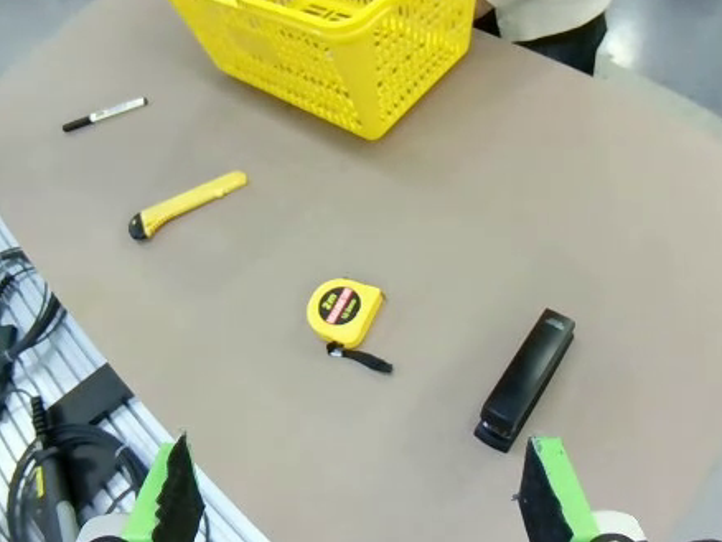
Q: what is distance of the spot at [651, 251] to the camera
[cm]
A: approx. 52.2 cm
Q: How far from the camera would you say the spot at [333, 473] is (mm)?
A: approx. 476 mm
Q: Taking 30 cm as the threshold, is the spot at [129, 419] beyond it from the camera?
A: yes
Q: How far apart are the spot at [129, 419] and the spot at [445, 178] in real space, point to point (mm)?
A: approx. 474 mm
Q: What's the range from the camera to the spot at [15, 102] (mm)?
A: approx. 864 mm
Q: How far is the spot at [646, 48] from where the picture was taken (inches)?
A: approx. 74.7 in
